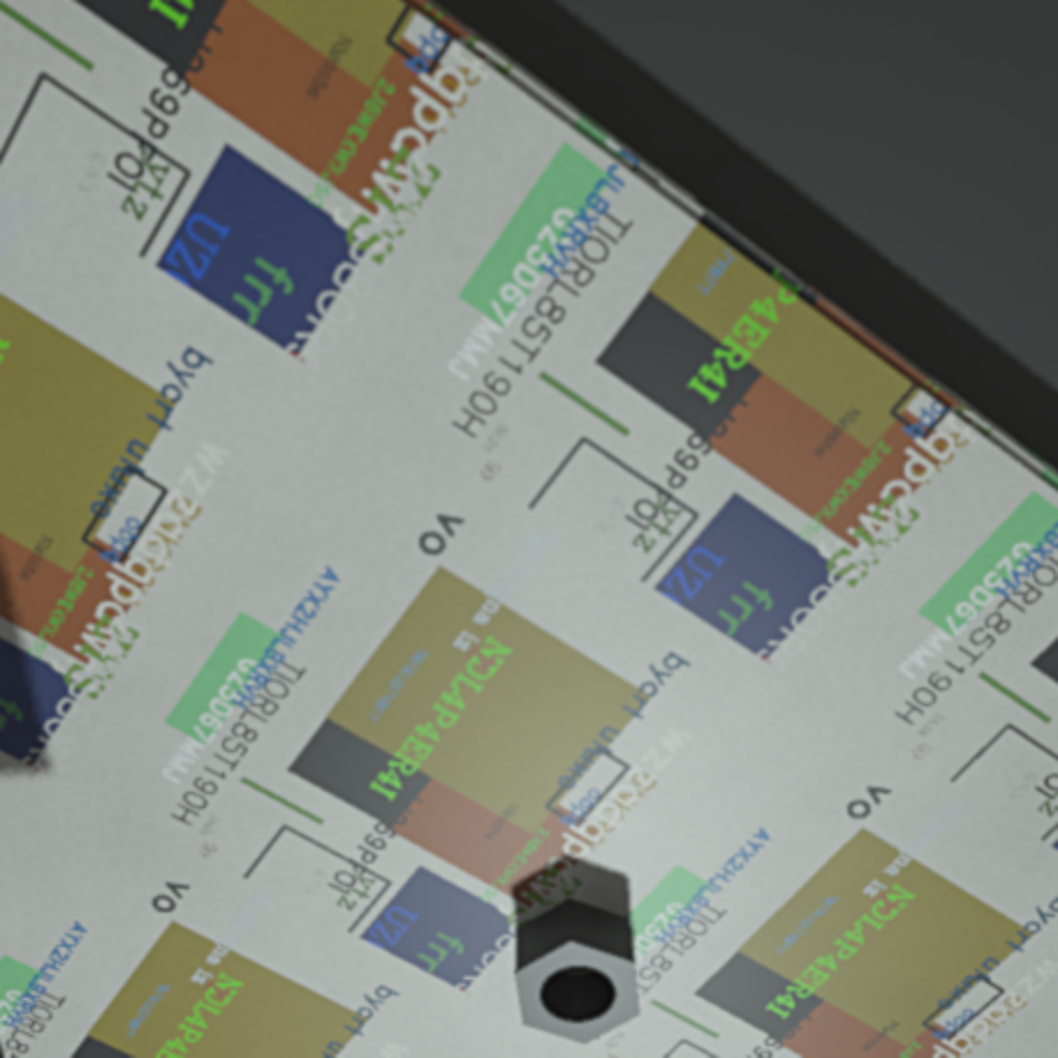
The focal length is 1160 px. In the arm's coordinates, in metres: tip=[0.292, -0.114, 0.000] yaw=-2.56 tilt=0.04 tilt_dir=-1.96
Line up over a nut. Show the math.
Nut: at (577, 994)
Going straight down, the gripper lands at: (573, 839)
Offset right in the picture ≈ 0.001 m
Offset up in the picture ≈ -0.019 m
Picture right, in the arm's axes = (cos(yaw), sin(yaw)) = (cos(-2.56), sin(-2.56)) = (-0.836, -0.549)
Picture up, in the arm's axes = (-sin(yaw), cos(yaw)) = (0.549, -0.836)
Move = offset right × picture right + offset up × picture up = 0.001 × (-0.836, -0.549) + (-0.019) × (0.549, -0.836) = (-0.011, 0.015) m
Goal = tip + move = (0.292, -0.114) + (-0.011, 0.015) = (0.281, -0.099) m
Distance to move = √((-0.011)² + 0.015²) = 0.019 m
Lined up before the move (within 0.02 m)? 0.019 < 0.02, so yes
